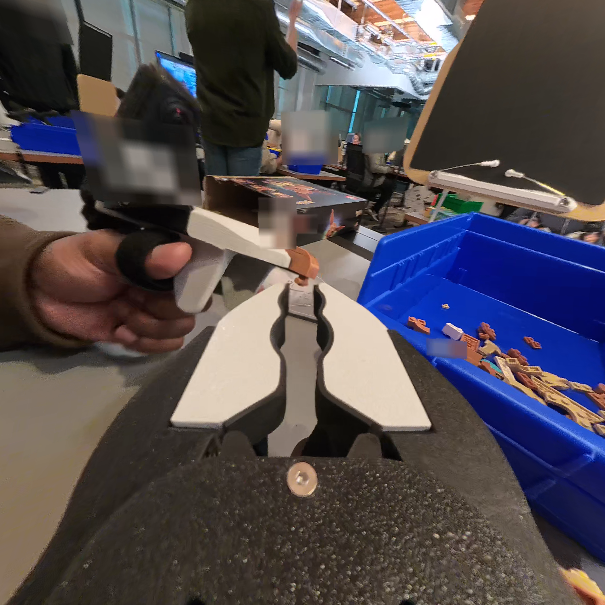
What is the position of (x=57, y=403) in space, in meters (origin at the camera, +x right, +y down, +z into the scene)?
(-0.170, 0.070, 0.176)

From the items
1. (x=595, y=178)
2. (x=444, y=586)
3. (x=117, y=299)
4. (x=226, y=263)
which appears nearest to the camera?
(x=444, y=586)

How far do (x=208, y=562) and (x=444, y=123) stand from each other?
61.4cm

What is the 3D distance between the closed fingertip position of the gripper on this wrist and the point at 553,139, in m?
0.499

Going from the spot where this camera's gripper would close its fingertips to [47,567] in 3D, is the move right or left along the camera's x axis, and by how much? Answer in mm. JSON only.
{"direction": "left", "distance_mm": 41}

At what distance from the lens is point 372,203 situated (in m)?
4.153

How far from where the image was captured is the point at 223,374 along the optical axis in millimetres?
76

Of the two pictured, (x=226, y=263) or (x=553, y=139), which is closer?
(x=226, y=263)

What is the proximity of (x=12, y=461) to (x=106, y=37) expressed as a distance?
2.454 m

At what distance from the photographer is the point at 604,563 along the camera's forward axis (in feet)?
0.488

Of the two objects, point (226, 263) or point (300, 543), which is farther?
point (226, 263)

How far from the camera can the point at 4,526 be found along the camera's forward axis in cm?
12.4

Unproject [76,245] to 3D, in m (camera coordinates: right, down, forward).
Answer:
(-0.138, -0.035, 0.155)

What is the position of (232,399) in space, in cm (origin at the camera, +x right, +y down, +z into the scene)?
(-1.9, 2.6, 6.9)

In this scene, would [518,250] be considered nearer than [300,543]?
No

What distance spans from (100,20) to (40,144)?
5458mm

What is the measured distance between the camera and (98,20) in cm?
430.4

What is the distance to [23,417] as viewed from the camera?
16.5 cm

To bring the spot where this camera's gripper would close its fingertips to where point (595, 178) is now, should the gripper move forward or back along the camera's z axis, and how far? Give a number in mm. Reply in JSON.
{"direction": "forward", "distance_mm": 212}

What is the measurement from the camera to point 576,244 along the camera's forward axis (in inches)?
11.81

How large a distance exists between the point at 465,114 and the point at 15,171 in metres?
0.709

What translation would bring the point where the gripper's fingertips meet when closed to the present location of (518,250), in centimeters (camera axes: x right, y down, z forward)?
(28.4, -6.0, 18.9)

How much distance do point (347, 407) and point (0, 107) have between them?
11.235ft

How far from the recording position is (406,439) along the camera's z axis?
0.200ft

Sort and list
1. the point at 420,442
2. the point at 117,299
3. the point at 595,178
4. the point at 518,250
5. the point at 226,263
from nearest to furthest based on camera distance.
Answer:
1. the point at 420,442
2. the point at 226,263
3. the point at 117,299
4. the point at 518,250
5. the point at 595,178

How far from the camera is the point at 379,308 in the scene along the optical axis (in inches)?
8.63

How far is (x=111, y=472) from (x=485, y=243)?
438 mm
